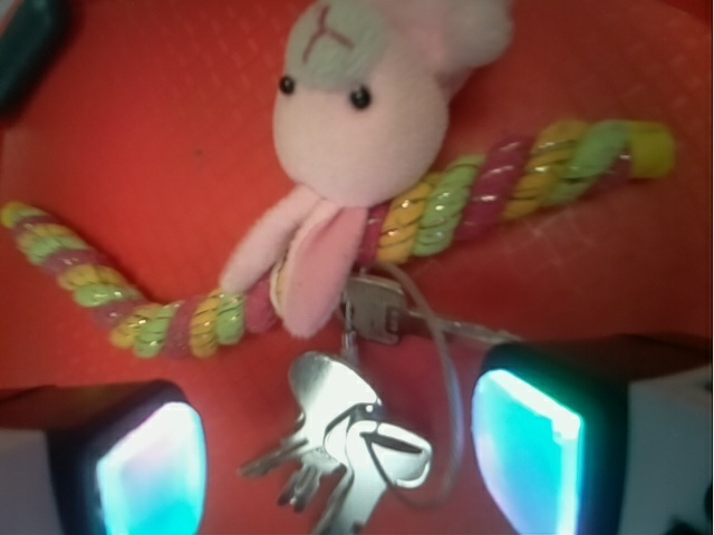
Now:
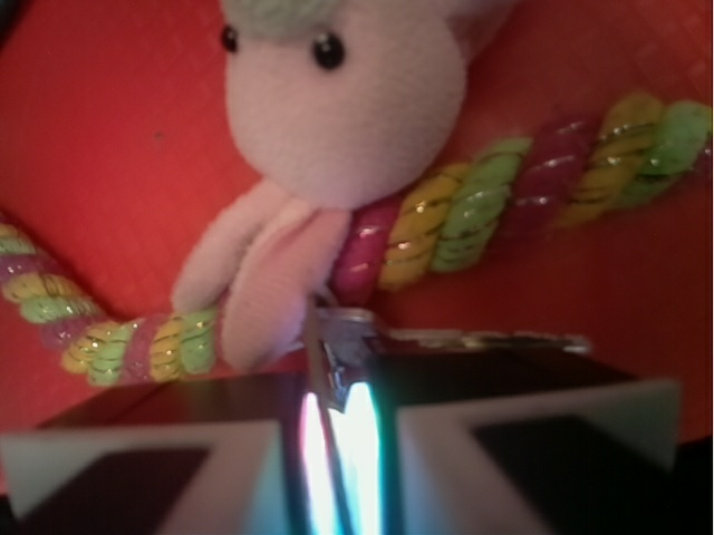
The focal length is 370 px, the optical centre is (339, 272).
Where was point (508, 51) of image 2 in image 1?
[473, 90]
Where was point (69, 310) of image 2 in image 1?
[119, 294]
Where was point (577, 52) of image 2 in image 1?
[526, 89]
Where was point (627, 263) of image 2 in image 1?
[567, 249]
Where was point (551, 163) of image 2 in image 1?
[495, 171]
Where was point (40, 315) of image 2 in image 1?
[93, 299]
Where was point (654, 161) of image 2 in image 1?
[574, 167]
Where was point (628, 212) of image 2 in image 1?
[566, 209]
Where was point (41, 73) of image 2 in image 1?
[94, 98]
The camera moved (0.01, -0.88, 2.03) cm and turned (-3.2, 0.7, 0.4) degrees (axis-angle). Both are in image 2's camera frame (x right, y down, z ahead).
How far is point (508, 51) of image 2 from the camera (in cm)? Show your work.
Match in image 1: (473, 90)
Lens distortion: too large to triangulate
Depth by eye ≈ 6.5 cm
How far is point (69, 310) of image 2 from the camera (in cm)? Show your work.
Match in image 1: (119, 294)
Lens distortion: too large to triangulate
Depth by eye ≈ 9.4 cm
